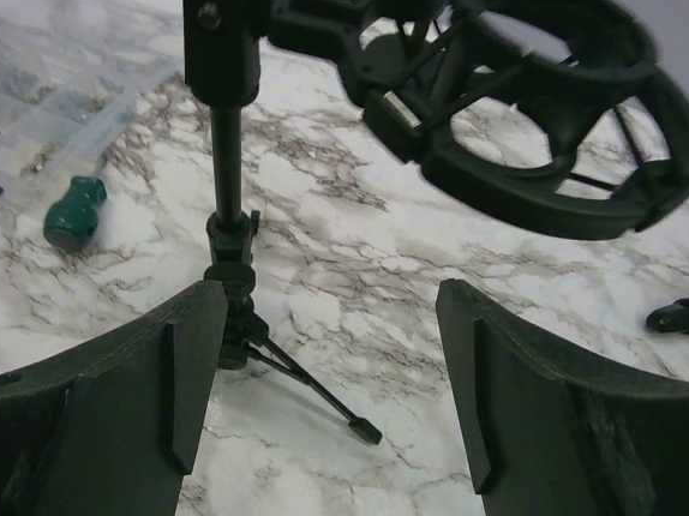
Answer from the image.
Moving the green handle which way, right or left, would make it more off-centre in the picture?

Left

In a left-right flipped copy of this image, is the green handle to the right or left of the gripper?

Right

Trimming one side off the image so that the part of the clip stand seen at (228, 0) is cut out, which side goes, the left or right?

Left

